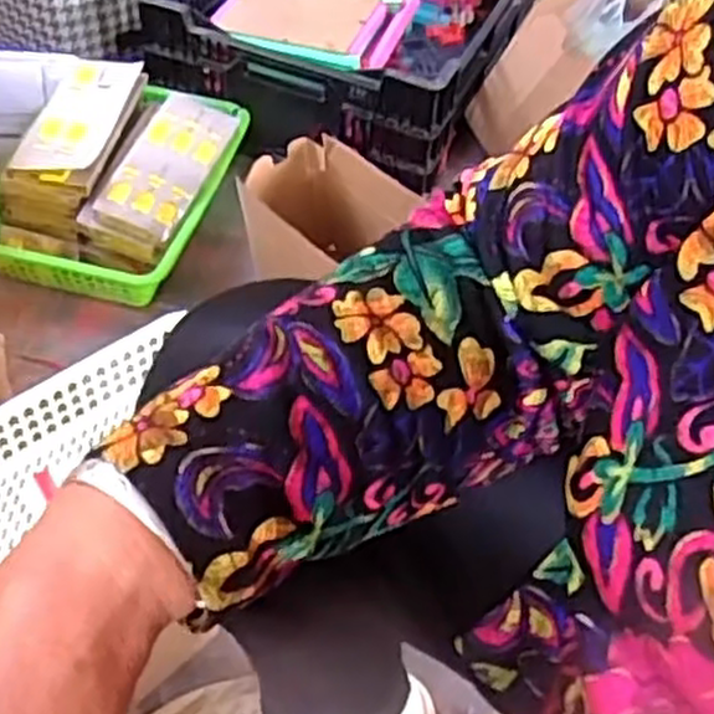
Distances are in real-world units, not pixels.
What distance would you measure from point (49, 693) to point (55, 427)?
0.457m

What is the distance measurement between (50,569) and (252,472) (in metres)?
0.063

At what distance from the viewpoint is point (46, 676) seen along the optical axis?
0.799 feet

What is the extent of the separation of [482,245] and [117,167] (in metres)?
0.752

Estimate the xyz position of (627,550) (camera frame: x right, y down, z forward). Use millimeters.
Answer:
(81, 57, 277)

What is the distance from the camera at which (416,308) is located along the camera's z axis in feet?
1.093

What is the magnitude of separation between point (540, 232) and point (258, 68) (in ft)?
2.871

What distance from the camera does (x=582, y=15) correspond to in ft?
3.353

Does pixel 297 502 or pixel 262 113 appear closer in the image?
pixel 297 502

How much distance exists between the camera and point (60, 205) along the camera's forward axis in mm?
996

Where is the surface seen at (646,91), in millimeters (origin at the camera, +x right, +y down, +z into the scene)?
(87, -80, 267)

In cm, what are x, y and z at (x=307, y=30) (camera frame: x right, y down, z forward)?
(-6.2, -40.6, 109.8)

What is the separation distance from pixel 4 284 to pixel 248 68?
0.391 m

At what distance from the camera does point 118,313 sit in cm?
102.6

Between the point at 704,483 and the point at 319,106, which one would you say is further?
the point at 319,106

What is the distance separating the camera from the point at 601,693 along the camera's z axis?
28.8cm

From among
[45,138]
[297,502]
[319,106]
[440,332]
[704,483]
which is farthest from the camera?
[319,106]

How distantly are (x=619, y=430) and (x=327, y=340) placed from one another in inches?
3.98

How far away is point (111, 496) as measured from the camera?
0.273m

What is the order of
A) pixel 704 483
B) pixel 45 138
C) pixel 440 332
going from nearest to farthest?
1. pixel 704 483
2. pixel 440 332
3. pixel 45 138

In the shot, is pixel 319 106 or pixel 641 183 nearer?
pixel 641 183

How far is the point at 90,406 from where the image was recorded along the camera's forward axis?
0.687m

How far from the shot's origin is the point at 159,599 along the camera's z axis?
265mm
